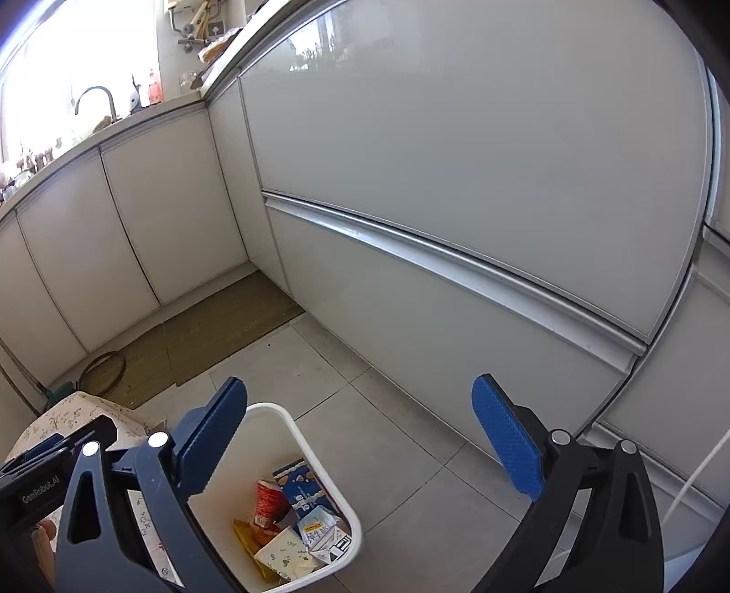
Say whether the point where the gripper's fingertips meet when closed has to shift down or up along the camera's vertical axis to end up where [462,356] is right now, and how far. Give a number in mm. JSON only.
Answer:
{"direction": "down", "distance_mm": 32}

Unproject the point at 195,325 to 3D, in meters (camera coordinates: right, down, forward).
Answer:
(-0.599, 0.088, 0.897)

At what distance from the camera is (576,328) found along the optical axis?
0.190 meters

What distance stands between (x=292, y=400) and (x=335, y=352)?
0.174 metres

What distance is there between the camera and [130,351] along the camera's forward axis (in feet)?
2.663

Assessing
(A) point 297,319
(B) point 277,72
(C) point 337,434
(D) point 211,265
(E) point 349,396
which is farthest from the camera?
(D) point 211,265

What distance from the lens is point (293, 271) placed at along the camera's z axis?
68.4 centimetres

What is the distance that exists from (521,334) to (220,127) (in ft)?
2.987

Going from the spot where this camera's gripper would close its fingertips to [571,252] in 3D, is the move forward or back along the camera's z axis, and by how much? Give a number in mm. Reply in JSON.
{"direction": "forward", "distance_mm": 40}

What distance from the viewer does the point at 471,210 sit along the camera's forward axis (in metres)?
0.231

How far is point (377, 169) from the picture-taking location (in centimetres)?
29.8

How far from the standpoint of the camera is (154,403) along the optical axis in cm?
63.0

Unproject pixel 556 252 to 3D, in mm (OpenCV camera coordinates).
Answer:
(156, -39, 181)

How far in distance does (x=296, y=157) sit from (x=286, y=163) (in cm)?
4.5

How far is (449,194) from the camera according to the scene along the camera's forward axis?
24.0 cm

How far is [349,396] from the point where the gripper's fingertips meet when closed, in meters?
0.529

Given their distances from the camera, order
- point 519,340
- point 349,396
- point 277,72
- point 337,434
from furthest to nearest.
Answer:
1. point 349,396
2. point 337,434
3. point 277,72
4. point 519,340

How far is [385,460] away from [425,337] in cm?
28.8

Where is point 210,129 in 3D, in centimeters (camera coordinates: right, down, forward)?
(-50.8, -58.5, 72.7)

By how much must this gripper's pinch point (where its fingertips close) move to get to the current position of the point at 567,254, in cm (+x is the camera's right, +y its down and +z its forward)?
(16.1, -7.3, 4.4)

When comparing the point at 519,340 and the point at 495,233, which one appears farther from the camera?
the point at 519,340

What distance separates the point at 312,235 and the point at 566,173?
43.0 cm

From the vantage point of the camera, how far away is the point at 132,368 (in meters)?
0.743

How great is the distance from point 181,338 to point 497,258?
98.9 centimetres

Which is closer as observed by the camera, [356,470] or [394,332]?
[394,332]

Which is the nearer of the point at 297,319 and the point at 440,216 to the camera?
the point at 440,216

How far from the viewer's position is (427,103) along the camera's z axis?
0.665ft
